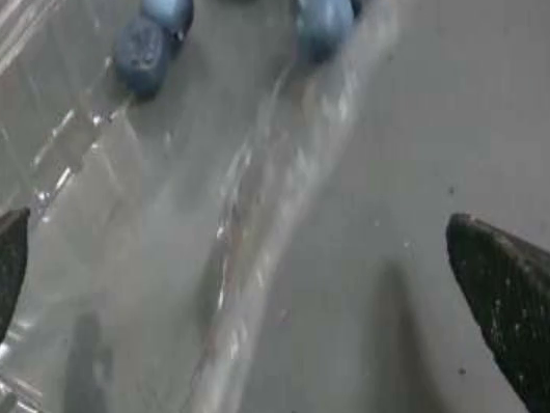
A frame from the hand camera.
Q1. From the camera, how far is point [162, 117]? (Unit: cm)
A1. 16.1

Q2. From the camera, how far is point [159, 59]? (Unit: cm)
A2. 16.1

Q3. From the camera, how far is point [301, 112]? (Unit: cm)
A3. 16.7

